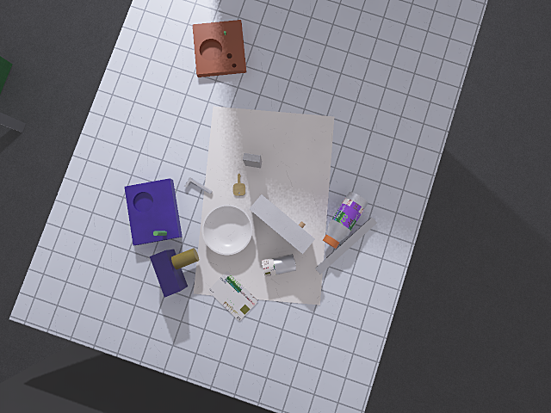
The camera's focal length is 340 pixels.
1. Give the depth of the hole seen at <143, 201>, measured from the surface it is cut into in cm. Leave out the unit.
0.8
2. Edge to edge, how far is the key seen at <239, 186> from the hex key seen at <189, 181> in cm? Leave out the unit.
4.1
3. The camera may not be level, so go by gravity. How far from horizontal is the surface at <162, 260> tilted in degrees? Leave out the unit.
0
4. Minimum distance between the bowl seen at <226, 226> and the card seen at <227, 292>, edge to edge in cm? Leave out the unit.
4.0
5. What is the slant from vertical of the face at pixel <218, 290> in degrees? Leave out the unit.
90
